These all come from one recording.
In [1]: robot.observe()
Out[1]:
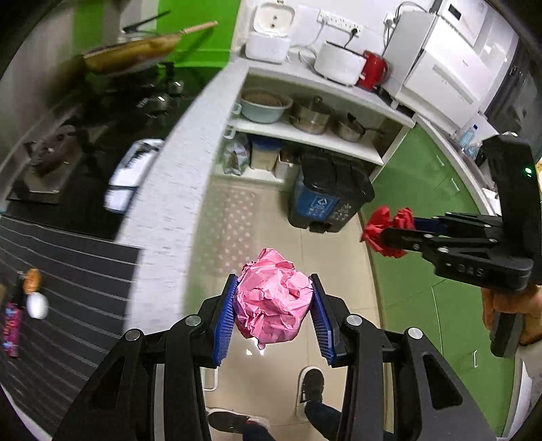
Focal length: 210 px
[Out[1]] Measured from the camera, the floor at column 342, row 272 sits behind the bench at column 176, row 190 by ninety centimetres.
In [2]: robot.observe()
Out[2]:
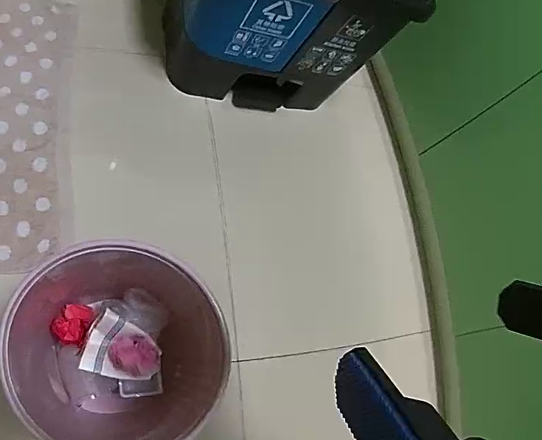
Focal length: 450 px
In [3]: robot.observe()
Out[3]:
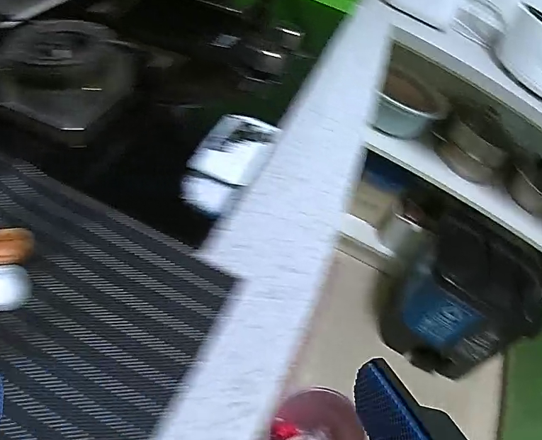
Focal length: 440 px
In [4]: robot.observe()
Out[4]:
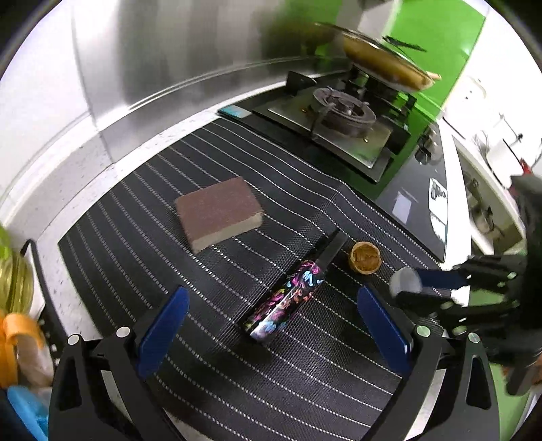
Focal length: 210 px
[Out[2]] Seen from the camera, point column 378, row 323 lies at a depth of eighty-eight centimetres.
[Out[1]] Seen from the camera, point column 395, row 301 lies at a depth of ninety-three centimetres.
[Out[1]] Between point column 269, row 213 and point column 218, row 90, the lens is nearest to point column 218, row 90.
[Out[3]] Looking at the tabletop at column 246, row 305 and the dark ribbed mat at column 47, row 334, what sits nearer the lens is the dark ribbed mat.
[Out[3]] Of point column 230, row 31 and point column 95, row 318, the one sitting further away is point column 230, row 31.
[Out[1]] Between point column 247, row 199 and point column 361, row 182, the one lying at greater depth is point column 247, row 199.
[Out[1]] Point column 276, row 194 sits one hundred thirty-six centimetres from the camera.
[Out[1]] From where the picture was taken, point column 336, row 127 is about one hundred thirteen centimetres away.
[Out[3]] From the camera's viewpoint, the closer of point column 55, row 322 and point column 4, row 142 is point column 55, row 322.
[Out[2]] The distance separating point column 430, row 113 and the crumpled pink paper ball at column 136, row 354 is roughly seventy-eight centimetres.
